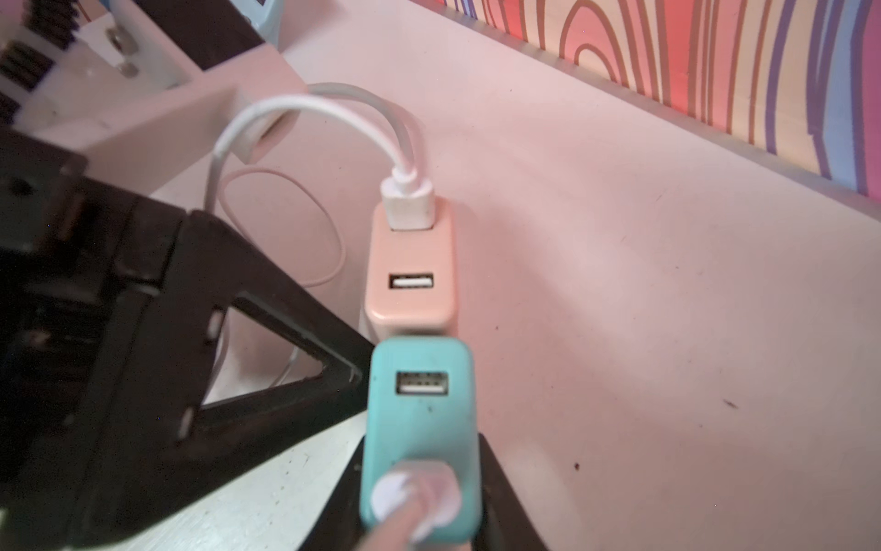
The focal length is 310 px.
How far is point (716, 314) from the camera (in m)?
0.141
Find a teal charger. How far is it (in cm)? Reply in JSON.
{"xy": [420, 393], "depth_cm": 7.5}
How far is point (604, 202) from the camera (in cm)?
17.4
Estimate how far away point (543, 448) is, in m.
0.126
